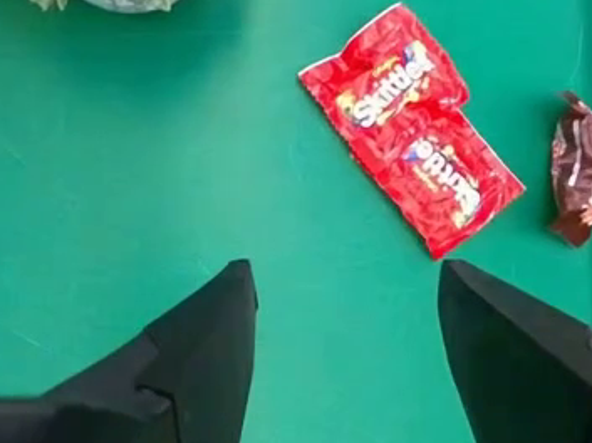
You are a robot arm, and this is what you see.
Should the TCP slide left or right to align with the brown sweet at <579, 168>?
Right
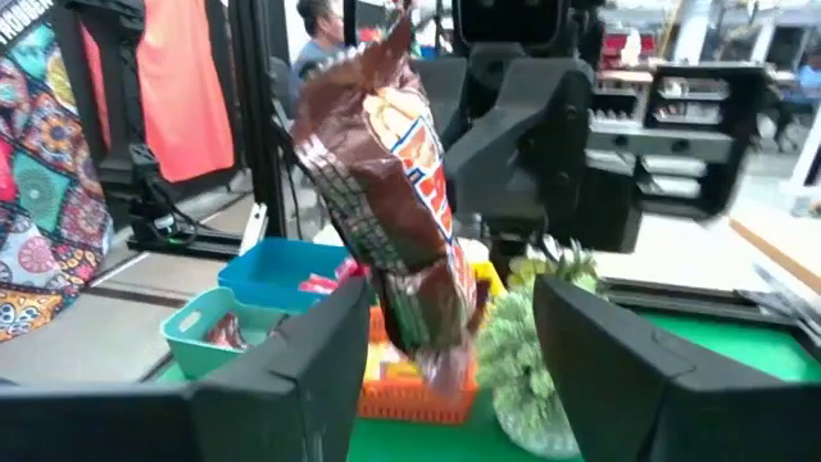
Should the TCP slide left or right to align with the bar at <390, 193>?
Left
